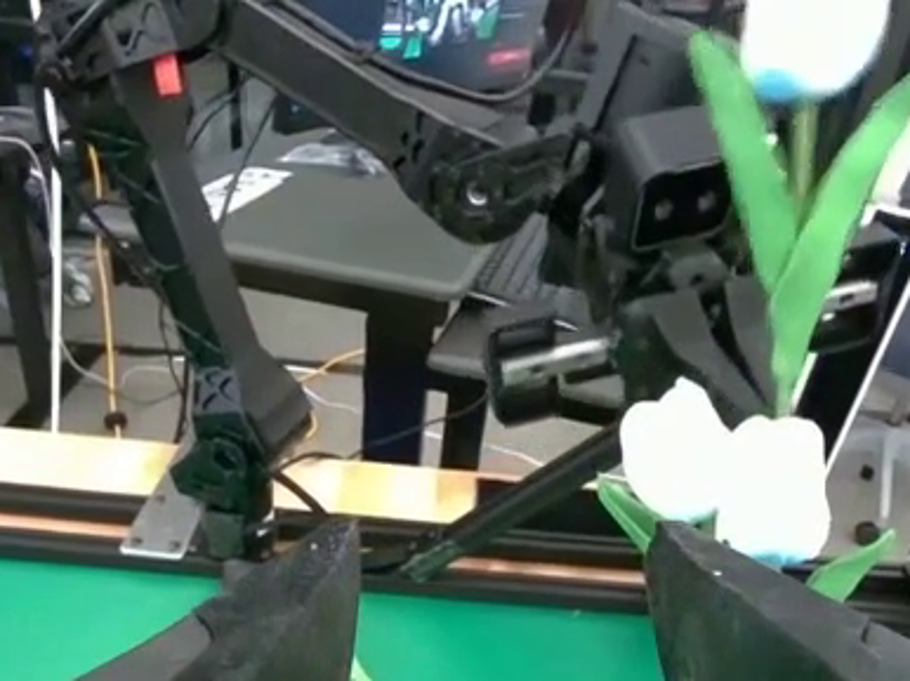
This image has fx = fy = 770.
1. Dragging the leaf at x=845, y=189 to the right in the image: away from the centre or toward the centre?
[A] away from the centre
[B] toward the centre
A
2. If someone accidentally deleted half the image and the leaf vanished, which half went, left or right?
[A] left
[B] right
B
